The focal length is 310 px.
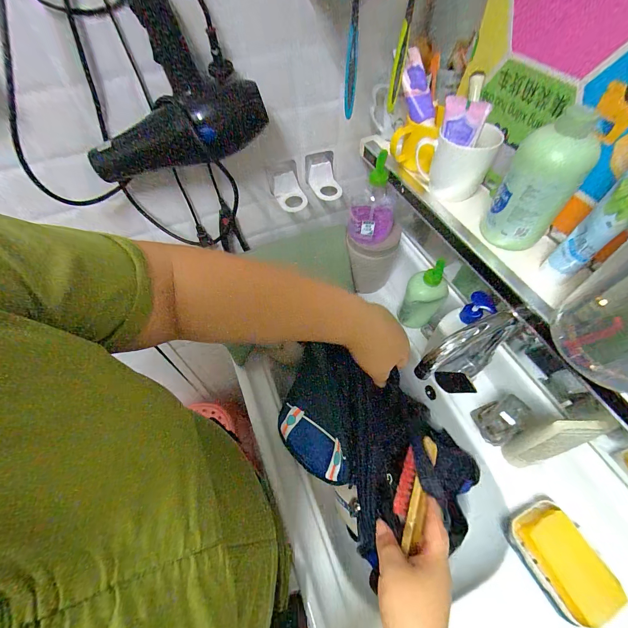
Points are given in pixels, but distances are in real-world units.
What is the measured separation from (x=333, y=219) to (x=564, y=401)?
56.3cm

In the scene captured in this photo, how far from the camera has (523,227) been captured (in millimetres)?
354

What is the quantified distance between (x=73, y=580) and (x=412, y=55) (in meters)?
0.629

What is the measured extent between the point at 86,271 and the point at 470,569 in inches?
25.03

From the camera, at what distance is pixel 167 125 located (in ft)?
1.287

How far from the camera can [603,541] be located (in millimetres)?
432

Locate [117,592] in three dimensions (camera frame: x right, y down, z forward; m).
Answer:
(-0.108, 0.153, 0.168)

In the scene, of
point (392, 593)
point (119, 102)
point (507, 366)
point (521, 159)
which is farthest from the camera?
point (507, 366)

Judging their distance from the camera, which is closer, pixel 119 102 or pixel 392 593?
pixel 392 593

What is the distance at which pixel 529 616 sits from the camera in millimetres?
411

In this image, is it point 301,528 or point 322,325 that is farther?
point 301,528

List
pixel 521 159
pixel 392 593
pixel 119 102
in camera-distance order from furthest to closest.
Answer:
pixel 119 102 → pixel 521 159 → pixel 392 593

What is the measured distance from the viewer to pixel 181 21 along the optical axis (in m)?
0.372

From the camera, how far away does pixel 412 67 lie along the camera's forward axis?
1.404 ft

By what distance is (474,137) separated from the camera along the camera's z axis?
385 millimetres

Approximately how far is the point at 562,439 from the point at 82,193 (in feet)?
2.409

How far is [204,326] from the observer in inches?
12.38

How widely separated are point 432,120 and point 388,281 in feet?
1.149

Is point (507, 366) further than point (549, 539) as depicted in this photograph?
Yes

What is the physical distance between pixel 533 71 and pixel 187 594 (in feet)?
1.875

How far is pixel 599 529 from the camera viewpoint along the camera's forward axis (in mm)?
439

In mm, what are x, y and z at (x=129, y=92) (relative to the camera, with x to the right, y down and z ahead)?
(-248, -298, 412)

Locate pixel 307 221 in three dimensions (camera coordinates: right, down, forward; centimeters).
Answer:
(-1.3, -20.4, 67.4)
